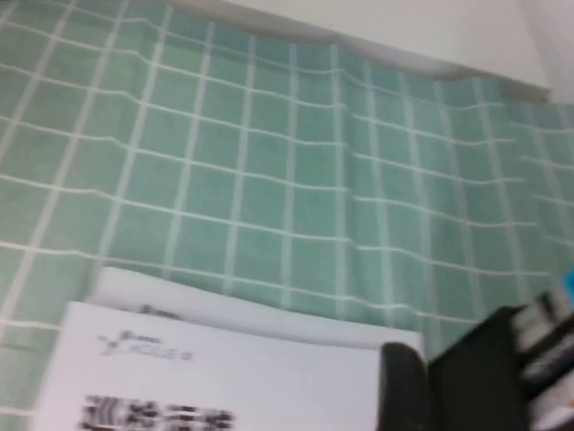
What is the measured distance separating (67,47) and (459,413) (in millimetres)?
427

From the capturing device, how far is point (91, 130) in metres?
0.462

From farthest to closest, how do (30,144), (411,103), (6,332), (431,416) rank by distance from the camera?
1. (411,103)
2. (30,144)
3. (6,332)
4. (431,416)

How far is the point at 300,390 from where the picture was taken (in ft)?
1.230

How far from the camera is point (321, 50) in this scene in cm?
62.5

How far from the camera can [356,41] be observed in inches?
24.69

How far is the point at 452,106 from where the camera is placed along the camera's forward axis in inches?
24.99

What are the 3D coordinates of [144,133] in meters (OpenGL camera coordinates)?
(-0.116, 0.067, -0.477)

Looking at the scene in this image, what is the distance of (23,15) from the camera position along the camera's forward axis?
51.8cm

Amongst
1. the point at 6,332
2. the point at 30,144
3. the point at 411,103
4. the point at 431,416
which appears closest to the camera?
the point at 431,416

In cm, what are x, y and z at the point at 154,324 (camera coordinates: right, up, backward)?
(-8.3, -6.8, -36.3)

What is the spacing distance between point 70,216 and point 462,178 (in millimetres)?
358

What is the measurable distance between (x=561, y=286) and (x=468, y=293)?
7.10 inches

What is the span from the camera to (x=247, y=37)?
600mm

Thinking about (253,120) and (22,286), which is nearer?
(22,286)

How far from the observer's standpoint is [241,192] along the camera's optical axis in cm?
47.3

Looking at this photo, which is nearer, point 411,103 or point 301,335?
point 301,335

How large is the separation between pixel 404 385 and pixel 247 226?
1.195 feet

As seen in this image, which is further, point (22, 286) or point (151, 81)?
point (151, 81)

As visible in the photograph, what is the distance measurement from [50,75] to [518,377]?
16.31 inches

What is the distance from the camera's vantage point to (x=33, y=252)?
379mm

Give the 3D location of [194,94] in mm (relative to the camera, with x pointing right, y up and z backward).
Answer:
(-83, 109, -524)

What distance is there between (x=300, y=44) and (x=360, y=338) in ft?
1.116
